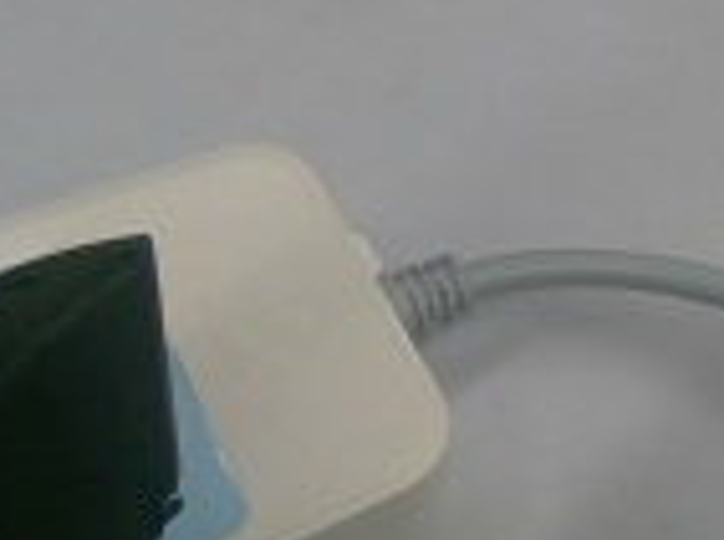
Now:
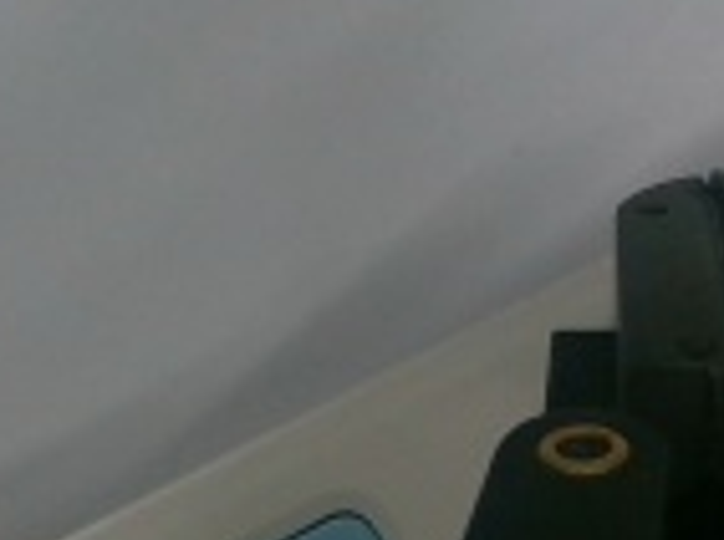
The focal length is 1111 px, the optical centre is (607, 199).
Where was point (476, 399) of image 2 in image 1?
out of view
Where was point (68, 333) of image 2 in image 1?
out of view
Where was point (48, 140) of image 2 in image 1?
out of view
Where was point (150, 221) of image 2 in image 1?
out of view
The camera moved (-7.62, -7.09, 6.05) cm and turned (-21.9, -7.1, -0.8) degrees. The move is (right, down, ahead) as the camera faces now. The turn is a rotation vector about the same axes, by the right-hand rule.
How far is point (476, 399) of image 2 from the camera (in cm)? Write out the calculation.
In image 1: out of view, so can't triangulate
Estimated depth ~ 10.9 cm
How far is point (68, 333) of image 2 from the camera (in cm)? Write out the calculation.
In image 1: out of view, so can't triangulate
Estimated depth ~ 13.7 cm
